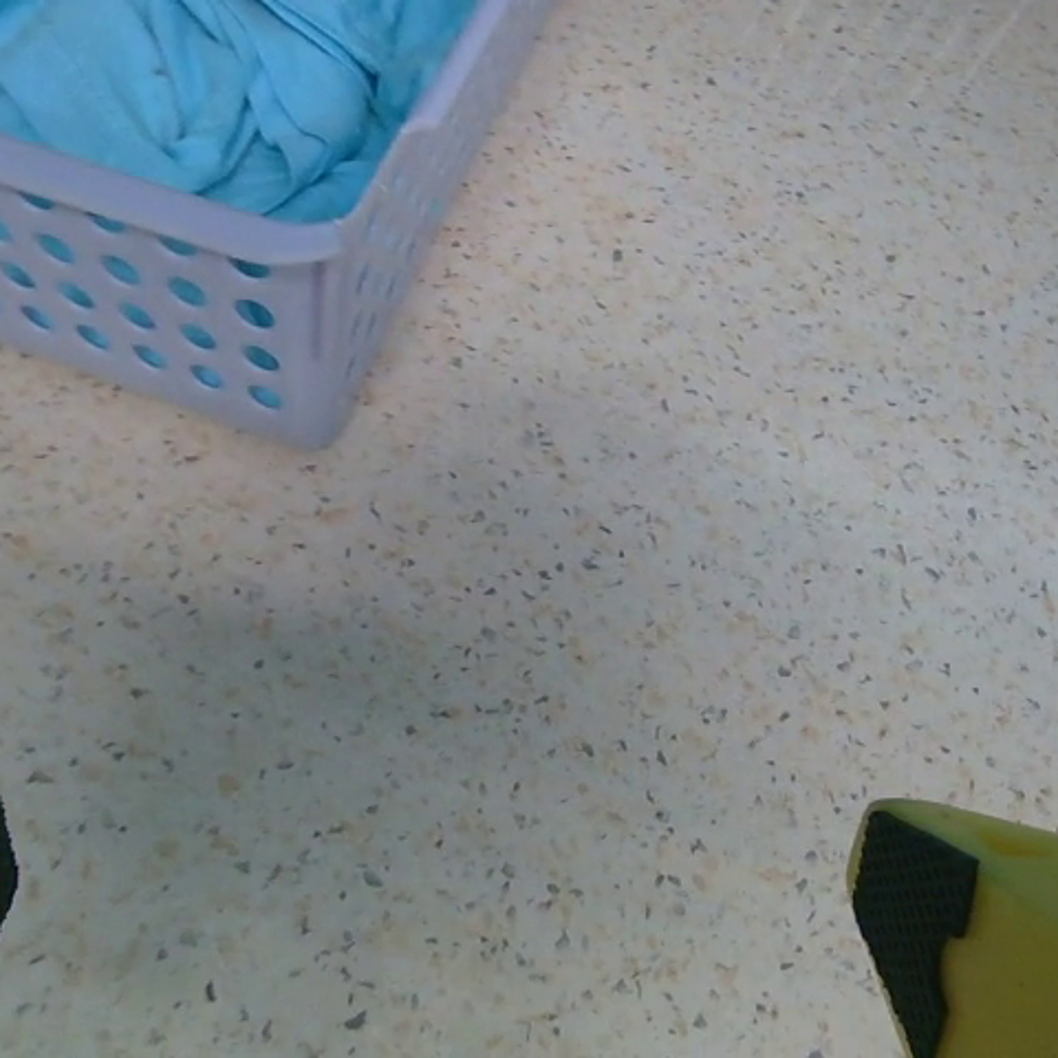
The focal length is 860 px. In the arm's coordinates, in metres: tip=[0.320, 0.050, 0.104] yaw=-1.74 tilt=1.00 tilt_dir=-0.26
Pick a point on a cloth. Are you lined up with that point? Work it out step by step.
Cloth: at (252, 104)
Going straight down, the gripper lands at: (364, 921)
Error right in the image ≈ -0.043 m
Error up in the image ≈ 0.212 m
Image right, in the arm's axes = (cos(yaw), sin(yaw)) = (cos(-1.74), sin(-1.74)) = (-0.168, -0.986)
Image up, in the arm's axes = (-sin(yaw), cos(yaw)) = (0.986, -0.168)
Move = error right * image right + error up * image up = -0.043 * (-0.168, -0.986) + 0.212 * (0.986, -0.168) = (0.216, 0.007) m
New position = tip + move = (0.320, 0.050) + (0.216, 0.007) = (0.536, 0.057) m
Length of the move = sqrt(0.216^2 + 0.007^2) = 0.216 m
Lined up (within 0.02 m)? 0.216 >= 0.02, so no
